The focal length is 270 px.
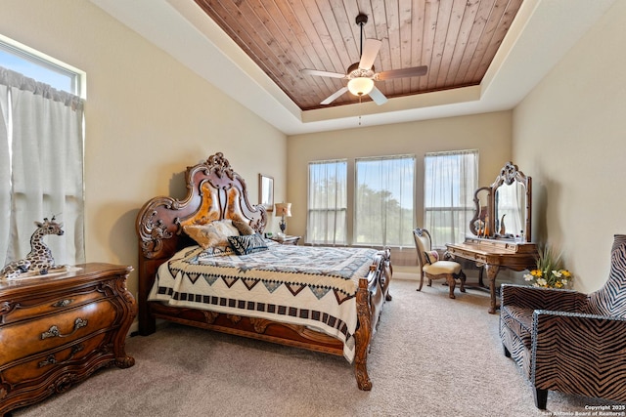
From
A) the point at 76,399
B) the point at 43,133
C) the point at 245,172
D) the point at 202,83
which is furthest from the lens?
the point at 245,172

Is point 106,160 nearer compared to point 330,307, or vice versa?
point 330,307

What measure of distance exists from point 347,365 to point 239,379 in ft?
2.88

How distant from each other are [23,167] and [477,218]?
557cm

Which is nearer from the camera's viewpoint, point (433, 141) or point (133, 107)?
point (133, 107)

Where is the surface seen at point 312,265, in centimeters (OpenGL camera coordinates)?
(0, -55, -257)

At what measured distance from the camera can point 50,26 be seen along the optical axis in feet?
7.11

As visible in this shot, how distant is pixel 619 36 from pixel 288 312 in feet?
12.2

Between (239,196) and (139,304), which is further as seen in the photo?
(239,196)

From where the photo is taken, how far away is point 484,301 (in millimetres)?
3881

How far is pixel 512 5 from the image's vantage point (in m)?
2.72

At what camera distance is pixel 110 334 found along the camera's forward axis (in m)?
2.09

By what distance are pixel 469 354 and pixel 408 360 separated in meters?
0.60

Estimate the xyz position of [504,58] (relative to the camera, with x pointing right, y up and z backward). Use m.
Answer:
(2.36, 1.86, -3.27)

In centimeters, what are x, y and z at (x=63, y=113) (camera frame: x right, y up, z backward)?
(-209, 79, -222)

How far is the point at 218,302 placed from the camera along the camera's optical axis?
8.15 ft

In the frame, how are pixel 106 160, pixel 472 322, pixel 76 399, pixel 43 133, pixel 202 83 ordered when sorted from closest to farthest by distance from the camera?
pixel 76 399 < pixel 43 133 < pixel 106 160 < pixel 472 322 < pixel 202 83

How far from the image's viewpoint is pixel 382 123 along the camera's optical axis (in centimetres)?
539

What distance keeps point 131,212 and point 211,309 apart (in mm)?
1369

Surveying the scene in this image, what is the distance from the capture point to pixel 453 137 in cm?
501

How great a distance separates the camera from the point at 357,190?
562 centimetres

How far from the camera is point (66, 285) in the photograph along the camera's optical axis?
1758 mm

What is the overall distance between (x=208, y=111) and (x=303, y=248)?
2409mm
